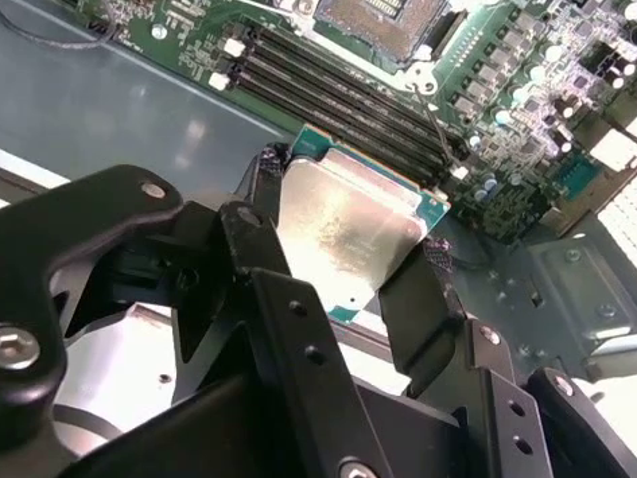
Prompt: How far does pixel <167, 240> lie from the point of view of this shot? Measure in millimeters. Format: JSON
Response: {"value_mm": 102}

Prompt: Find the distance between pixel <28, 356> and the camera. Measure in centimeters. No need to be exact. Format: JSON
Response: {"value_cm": 6}

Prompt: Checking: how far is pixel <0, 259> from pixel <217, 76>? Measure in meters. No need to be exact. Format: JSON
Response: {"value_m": 0.24}

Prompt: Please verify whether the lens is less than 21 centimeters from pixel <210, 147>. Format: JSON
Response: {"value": false}

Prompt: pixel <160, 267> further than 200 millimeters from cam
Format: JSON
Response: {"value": false}

